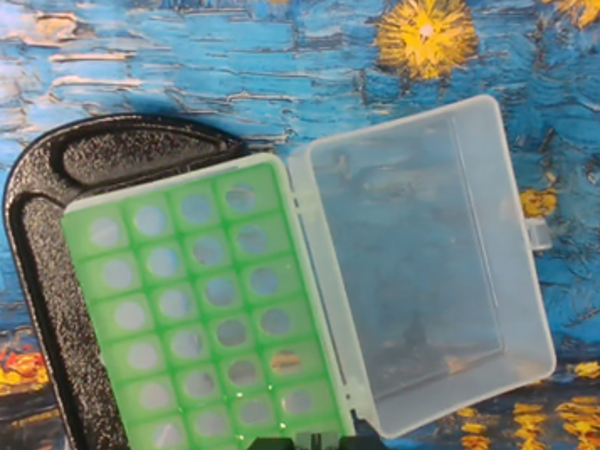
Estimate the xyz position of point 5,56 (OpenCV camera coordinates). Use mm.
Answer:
(-156, -90, 414)

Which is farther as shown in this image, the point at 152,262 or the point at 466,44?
the point at 466,44

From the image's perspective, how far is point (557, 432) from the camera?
0.429 meters

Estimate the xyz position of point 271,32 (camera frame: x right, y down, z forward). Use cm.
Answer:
(-1.5, -10.3, 40.9)

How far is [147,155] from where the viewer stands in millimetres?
407

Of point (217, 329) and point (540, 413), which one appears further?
point (540, 413)

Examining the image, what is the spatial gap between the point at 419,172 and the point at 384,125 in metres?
0.113

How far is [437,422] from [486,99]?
20.0 cm

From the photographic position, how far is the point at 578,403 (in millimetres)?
427

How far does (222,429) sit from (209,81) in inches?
7.71

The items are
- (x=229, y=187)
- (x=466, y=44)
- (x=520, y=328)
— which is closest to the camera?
(x=229, y=187)

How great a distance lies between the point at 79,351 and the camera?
42.8 cm

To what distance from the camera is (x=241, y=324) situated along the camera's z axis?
292 millimetres

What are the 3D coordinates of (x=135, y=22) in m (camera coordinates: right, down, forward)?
(-0.087, -0.108, 0.411)

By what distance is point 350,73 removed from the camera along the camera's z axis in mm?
409

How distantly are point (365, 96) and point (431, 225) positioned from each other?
0.079 meters

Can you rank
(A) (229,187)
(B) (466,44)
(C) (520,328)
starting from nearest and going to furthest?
(A) (229,187) < (C) (520,328) < (B) (466,44)

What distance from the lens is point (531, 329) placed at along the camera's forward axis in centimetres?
33.7

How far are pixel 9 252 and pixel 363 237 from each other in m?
0.197

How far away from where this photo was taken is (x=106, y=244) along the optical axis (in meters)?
0.290

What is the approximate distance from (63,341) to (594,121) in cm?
31.5

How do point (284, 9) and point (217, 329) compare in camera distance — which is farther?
point (284, 9)

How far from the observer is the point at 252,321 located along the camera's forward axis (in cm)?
29.2
